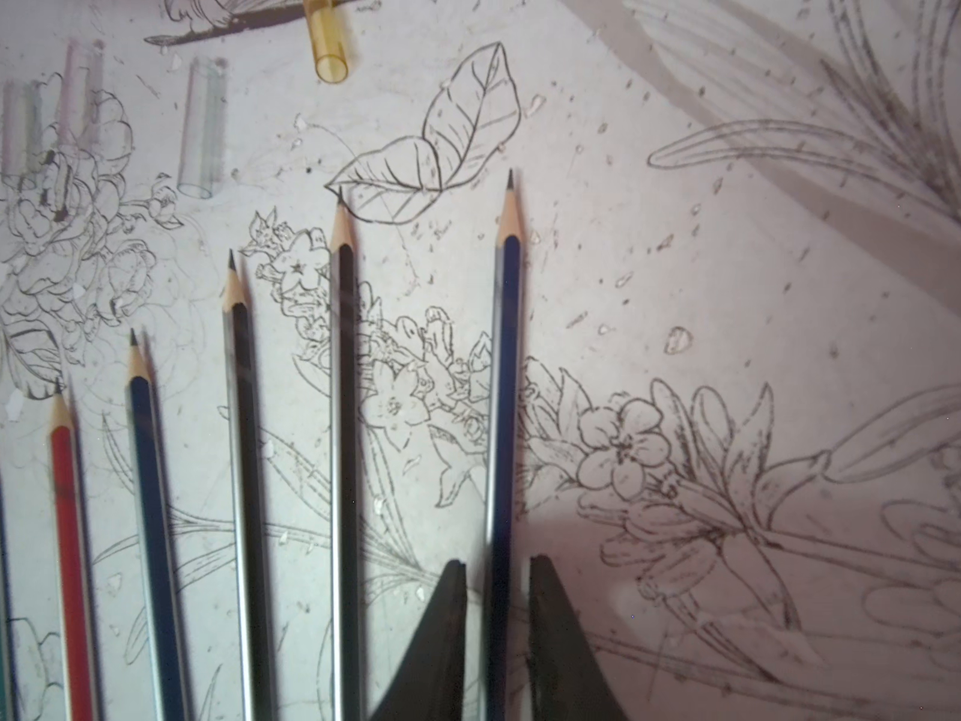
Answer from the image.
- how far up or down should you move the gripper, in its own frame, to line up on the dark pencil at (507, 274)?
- 6 centimeters up
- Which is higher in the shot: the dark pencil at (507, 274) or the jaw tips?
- the dark pencil at (507, 274)
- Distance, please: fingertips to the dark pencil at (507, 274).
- ~7 centimeters
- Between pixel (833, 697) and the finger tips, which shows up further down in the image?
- pixel (833, 697)
